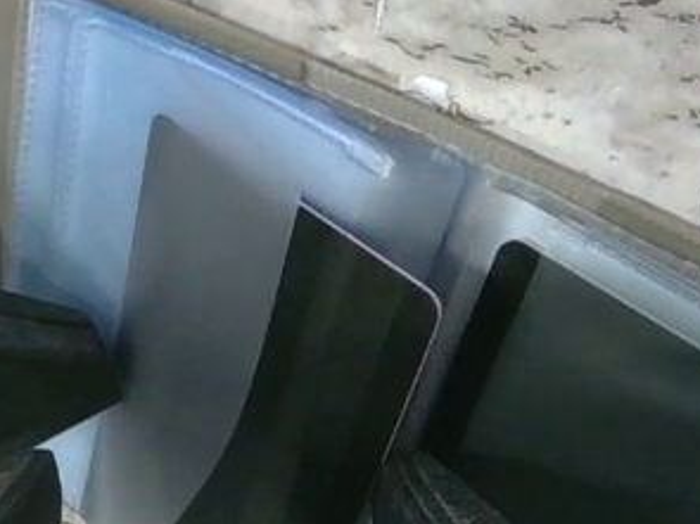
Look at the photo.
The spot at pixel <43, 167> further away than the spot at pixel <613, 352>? yes
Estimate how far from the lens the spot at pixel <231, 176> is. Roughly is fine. Approximately 0.15 metres.
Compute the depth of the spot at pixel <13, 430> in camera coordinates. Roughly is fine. About 0.16 metres.
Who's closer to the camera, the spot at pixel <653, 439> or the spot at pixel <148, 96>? Looks like the spot at pixel <653, 439>.
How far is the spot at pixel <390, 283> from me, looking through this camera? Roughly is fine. 0.14 metres.
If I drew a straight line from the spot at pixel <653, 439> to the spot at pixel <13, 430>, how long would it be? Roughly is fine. Around 0.10 metres, point to point.
